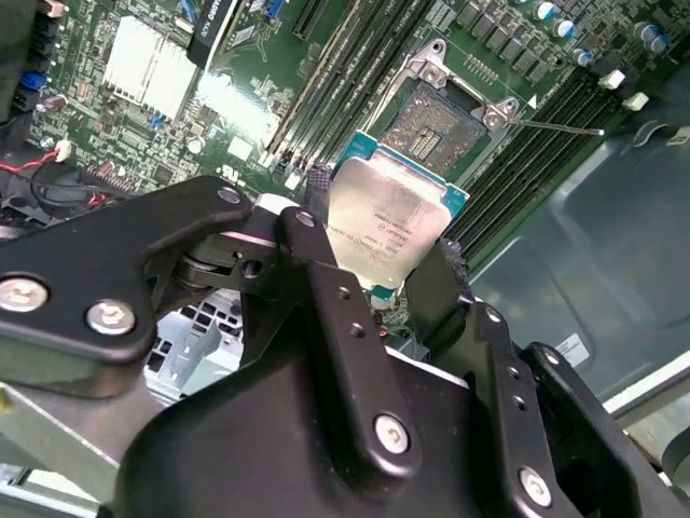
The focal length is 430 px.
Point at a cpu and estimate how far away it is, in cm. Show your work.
Location: (398, 216)
Opposite edges: (330, 185), (428, 248)
Size in the image = √((428 − 330)² + (248 − 185)²) = 117 px
Physical size ≈ 4.1 cm
Distance from the camera = focal length × physical size ÷ size in the image = 430 × 4.1 ÷ 117 = 15.1 cm
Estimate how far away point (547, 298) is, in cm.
24.3
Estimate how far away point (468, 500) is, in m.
0.067
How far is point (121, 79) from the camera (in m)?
0.245
